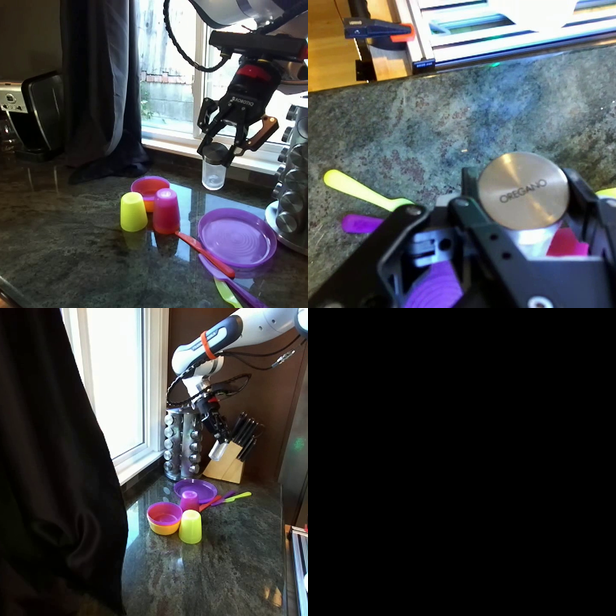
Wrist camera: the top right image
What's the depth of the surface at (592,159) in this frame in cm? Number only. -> 47.9
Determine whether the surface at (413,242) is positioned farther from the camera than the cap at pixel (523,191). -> No.
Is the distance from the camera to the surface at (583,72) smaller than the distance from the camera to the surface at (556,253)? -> No.
